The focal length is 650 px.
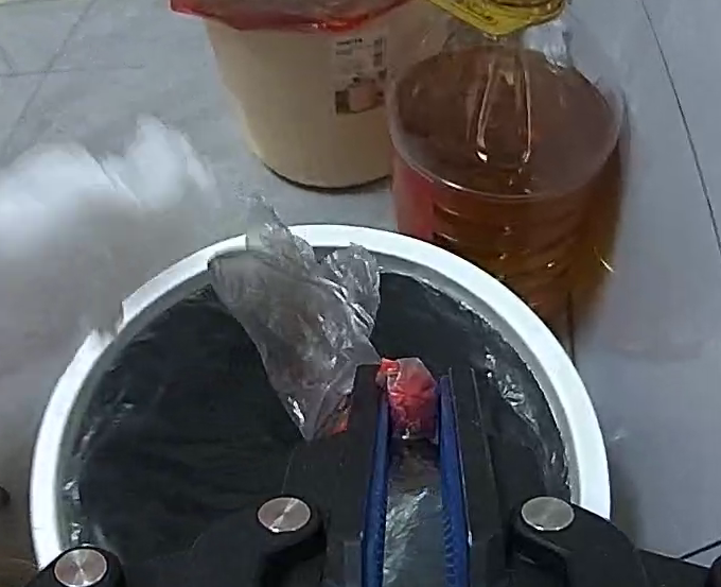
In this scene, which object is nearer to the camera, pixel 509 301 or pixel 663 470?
pixel 509 301

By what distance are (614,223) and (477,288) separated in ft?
0.62

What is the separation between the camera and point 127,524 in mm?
273

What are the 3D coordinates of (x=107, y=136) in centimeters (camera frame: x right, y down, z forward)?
(-31.3, -18.5, 74.6)

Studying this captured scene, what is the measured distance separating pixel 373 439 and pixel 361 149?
0.53m

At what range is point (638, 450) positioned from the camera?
0.36 meters

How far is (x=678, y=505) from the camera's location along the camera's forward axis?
28.7 centimetres

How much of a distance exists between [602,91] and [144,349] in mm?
340

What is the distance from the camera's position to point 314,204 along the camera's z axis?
66.3 centimetres

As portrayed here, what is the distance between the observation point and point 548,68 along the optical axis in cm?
40.6

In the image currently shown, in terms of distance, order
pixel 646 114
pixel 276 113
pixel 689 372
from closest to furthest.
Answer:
pixel 689 372
pixel 646 114
pixel 276 113

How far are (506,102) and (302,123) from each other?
0.23 m

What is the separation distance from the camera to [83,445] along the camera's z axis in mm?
279

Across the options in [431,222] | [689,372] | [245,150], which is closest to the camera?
[689,372]

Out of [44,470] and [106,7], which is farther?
[106,7]

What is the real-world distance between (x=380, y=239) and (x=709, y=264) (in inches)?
6.11

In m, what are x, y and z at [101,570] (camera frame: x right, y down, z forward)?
(-0.031, 0.033, 0.068)

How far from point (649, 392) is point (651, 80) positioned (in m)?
0.18

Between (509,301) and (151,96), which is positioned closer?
(509,301)

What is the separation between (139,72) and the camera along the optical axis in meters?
0.80

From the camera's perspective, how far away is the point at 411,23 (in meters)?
0.49

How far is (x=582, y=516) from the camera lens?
3.06 inches

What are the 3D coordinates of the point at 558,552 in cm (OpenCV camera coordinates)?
(2.3, 3.1, 7.2)
